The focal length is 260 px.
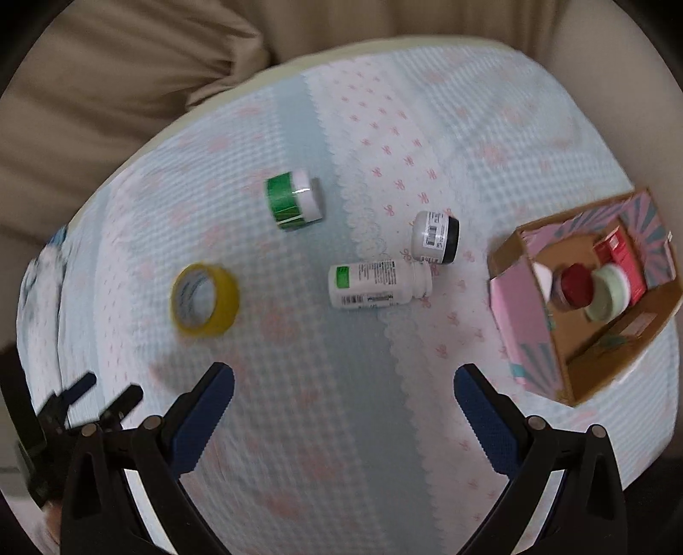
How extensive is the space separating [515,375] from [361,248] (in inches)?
9.53

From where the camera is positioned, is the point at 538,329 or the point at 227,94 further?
the point at 227,94

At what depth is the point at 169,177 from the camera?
41.4cm

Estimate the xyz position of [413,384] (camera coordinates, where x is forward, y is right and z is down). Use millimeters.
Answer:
(271, 80, 103)

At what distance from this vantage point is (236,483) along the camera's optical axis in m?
0.276

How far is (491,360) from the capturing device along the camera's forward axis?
258mm

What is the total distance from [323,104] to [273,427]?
1.649ft

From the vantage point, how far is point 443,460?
0.243 m

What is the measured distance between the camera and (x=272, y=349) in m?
0.310

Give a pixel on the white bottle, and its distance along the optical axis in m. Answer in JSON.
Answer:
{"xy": [377, 284], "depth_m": 0.261}

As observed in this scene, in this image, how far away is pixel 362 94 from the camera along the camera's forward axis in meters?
0.362

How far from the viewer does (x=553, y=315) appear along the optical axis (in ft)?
0.803

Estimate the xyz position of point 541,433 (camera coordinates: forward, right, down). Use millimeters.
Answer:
(55, 63, 45)

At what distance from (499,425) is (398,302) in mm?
207

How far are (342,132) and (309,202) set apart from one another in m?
0.162

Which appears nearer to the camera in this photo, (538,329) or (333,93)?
(538,329)

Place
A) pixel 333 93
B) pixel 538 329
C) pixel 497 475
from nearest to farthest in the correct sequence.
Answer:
pixel 538 329 < pixel 497 475 < pixel 333 93

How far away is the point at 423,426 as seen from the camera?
0.258 m
